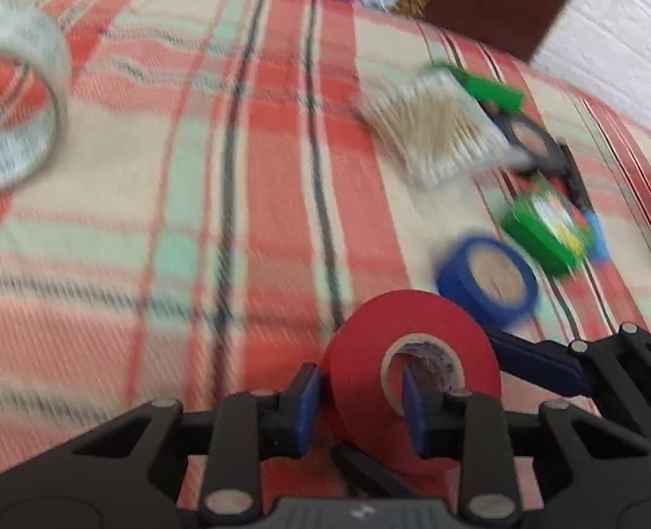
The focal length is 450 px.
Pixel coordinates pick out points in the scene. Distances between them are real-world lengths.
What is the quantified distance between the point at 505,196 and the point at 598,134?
252 mm

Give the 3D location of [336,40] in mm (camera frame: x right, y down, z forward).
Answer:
(7, -190, 348)

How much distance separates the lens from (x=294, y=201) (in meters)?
0.23

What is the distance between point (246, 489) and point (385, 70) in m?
0.35

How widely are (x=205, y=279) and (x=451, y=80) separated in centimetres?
21.1

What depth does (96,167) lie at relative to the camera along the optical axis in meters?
0.20

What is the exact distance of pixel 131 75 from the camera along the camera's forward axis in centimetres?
24.8

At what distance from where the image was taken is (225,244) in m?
0.20

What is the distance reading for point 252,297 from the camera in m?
0.19

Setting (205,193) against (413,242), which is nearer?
(205,193)

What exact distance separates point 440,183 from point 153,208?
16.8 centimetres

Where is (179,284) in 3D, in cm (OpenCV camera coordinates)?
(-6.1, 0.8, 18.0)

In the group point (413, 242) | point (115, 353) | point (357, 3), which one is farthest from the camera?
point (357, 3)

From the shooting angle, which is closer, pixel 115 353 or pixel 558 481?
pixel 558 481

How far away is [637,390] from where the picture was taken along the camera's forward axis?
0.12 m

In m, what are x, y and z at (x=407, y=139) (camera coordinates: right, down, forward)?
(0.050, -0.078, 0.268)

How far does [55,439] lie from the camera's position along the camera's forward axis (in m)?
0.13

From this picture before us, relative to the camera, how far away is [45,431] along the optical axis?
0.418ft

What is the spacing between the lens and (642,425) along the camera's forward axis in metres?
0.11

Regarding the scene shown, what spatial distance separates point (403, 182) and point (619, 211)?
24.3cm

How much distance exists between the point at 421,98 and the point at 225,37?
6.15 inches

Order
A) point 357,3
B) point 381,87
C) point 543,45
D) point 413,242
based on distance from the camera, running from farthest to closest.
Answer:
point 543,45, point 357,3, point 381,87, point 413,242

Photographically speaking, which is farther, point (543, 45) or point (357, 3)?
point (543, 45)
